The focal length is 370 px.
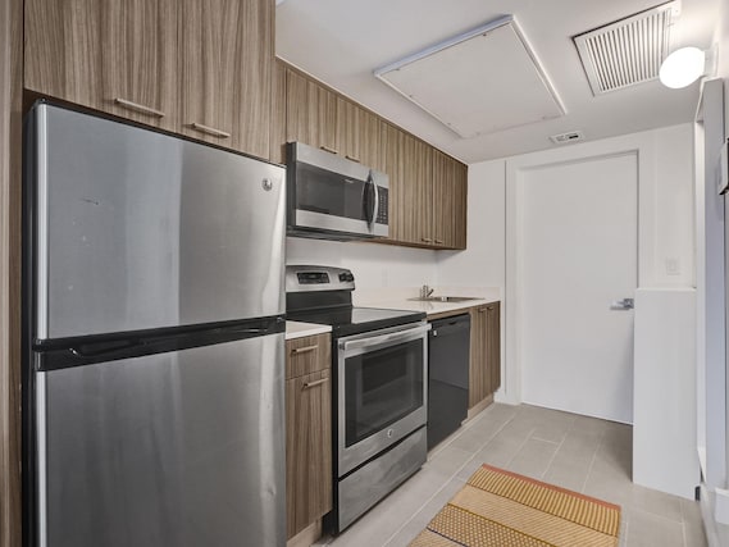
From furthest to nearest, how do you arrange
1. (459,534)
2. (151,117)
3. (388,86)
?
1. (388,86)
2. (459,534)
3. (151,117)

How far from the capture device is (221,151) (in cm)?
120

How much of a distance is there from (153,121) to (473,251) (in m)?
2.99

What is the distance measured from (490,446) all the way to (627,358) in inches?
55.3

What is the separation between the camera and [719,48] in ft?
4.80

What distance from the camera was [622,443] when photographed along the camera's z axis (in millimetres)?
2534

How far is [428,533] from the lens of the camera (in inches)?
66.1

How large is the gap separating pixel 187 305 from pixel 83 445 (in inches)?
15.9

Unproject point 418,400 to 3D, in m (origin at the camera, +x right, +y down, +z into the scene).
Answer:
(0.32, 0.74, 2.16)

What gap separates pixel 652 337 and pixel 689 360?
0.63ft

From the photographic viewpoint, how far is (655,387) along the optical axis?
1.99 metres

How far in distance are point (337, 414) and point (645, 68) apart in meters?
2.31

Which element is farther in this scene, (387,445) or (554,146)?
(554,146)

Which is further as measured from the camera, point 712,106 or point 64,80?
point 712,106

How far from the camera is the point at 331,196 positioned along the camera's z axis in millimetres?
2024

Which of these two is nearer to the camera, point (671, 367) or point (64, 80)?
point (64, 80)

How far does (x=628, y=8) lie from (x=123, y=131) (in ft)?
6.10

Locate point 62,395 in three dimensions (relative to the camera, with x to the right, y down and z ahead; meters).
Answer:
(-0.70, 0.28, 0.90)

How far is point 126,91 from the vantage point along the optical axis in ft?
3.45

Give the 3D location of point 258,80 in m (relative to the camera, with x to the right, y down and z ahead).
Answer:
(-0.39, -0.71, 1.39)

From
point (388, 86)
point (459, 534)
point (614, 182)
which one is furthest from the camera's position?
point (614, 182)

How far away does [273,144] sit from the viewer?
4.78 feet

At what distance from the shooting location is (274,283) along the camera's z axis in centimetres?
137
